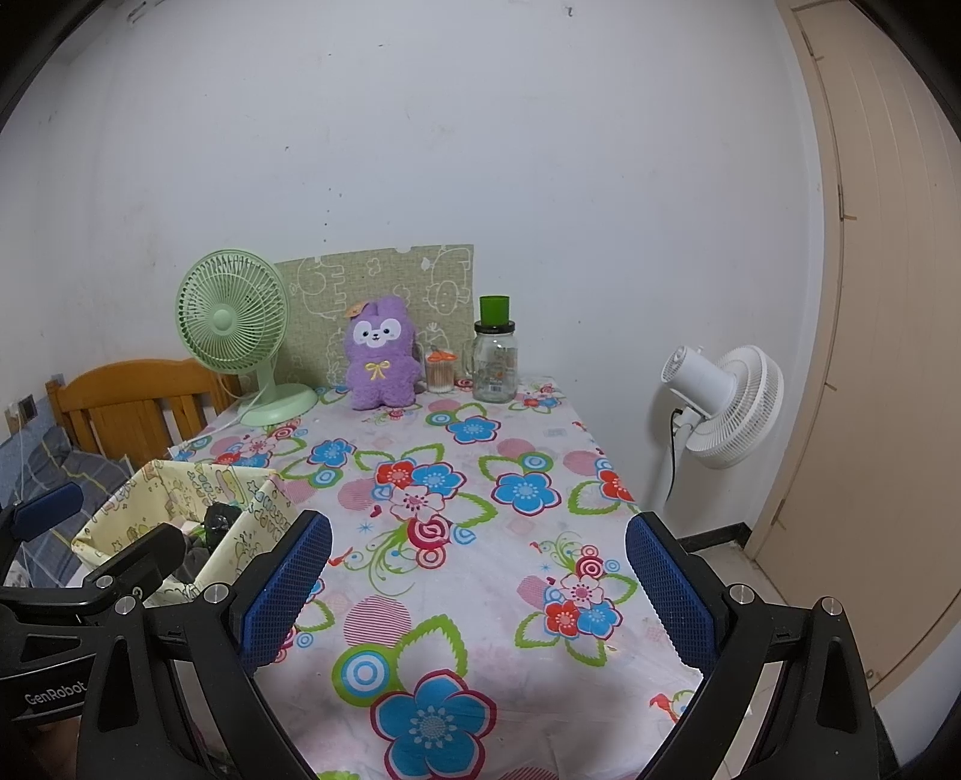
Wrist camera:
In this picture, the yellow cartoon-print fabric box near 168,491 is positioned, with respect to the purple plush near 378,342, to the left.
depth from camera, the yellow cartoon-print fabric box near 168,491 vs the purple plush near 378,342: closer
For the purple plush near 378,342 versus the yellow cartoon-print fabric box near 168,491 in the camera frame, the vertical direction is up.
